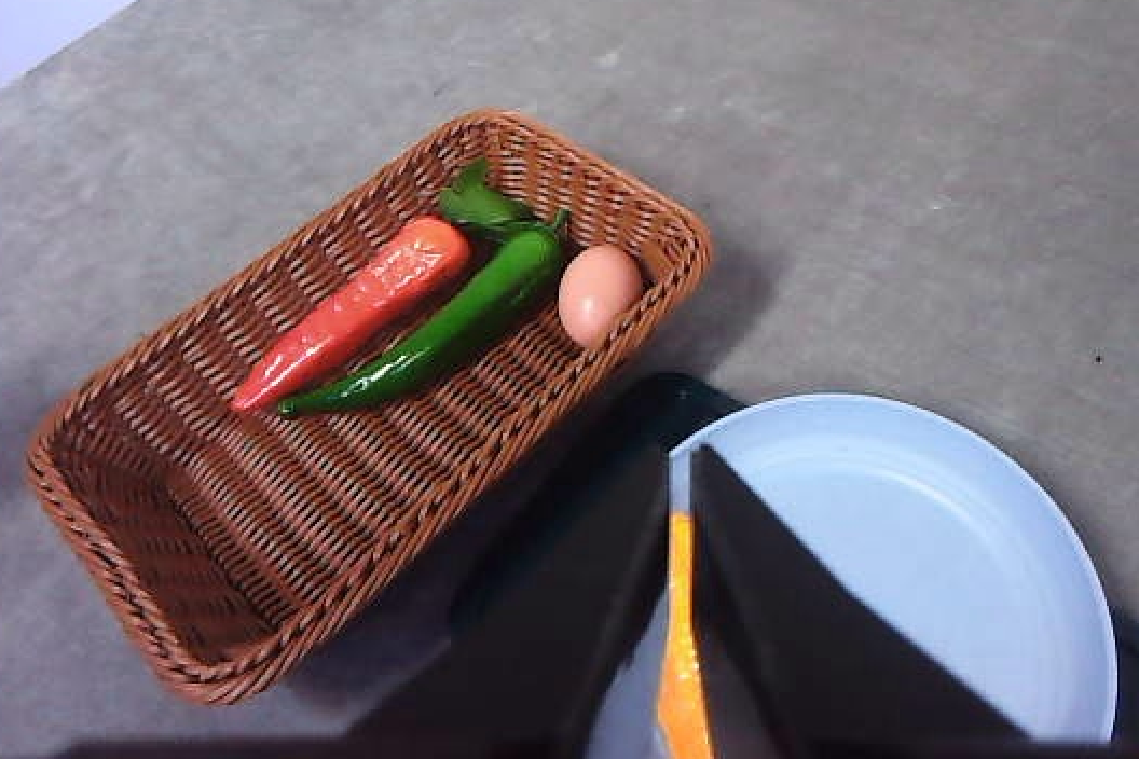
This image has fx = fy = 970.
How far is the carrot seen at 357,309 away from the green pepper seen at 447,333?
~5.3 cm

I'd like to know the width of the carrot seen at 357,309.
~3.0 cm

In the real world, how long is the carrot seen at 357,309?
~13.5 cm

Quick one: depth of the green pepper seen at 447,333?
~47.7 cm

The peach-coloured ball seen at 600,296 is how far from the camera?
~46.6 cm

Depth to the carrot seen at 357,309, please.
~49.3 cm

